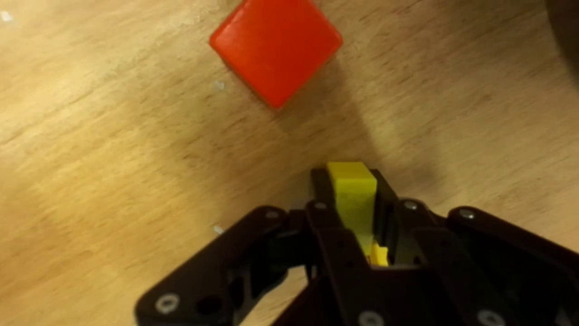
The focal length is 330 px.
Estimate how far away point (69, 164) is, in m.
0.155
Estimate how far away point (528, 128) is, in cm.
17.1
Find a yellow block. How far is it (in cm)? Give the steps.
Location: (353, 178)
Opposite edges: (348, 162), (369, 254)
Size in pixels = √((369 - 348)² + (254 - 162)²) = 94 px
True size ≈ 4.4 cm
Distance = focal length × true size / size in pixels = 330 × 4.4 / 94 = 15.4 cm
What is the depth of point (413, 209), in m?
0.126
